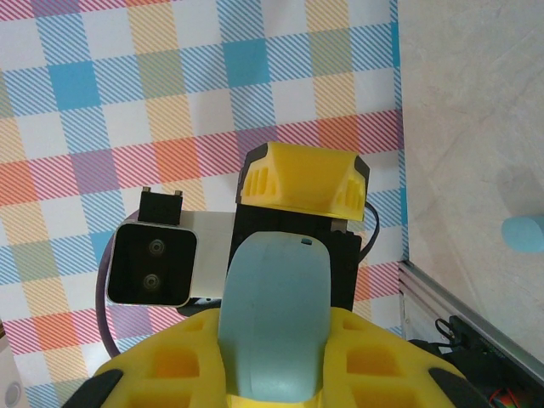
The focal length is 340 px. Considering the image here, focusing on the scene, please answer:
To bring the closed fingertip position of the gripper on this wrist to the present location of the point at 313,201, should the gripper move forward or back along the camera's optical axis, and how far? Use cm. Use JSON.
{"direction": "forward", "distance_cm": 2.3}

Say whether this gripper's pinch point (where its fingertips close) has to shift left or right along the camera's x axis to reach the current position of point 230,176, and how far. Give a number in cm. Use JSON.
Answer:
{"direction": "left", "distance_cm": 8.2}

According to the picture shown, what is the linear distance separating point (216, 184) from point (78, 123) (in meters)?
0.308

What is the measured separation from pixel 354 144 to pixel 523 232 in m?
0.405

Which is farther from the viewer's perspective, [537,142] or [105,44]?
[105,44]

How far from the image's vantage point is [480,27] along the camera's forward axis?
42.2 centimetres

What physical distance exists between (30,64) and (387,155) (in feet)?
2.486

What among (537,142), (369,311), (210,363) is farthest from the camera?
(369,311)

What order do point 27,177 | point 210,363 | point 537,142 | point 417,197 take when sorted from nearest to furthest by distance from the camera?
point 210,363
point 537,142
point 417,197
point 27,177

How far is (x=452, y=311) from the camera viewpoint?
1.908 ft

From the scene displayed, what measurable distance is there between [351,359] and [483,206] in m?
0.490

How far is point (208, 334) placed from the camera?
7.7 centimetres

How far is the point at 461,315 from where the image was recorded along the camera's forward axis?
1.830 ft

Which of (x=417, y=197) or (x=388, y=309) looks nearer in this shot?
(x=417, y=197)

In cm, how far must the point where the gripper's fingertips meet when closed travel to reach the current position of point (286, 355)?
2.1

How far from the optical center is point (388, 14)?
0.681 m

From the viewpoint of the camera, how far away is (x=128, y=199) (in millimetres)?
720

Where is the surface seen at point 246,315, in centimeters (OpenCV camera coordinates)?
(-0.5, 2.5, 7.5)

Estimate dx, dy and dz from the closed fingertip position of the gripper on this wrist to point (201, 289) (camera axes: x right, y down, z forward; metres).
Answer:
(-0.039, 0.012, 0.093)

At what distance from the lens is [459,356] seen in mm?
487

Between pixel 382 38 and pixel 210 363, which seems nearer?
pixel 210 363

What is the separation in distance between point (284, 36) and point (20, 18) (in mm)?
510

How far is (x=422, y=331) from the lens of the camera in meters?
0.714

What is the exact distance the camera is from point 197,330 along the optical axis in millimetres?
80

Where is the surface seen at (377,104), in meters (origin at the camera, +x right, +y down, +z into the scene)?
(0.236, -0.215, 0.715)

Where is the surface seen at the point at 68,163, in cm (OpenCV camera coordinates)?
(-42.0, -8.7, 69.8)

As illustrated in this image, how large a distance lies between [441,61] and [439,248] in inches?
12.43
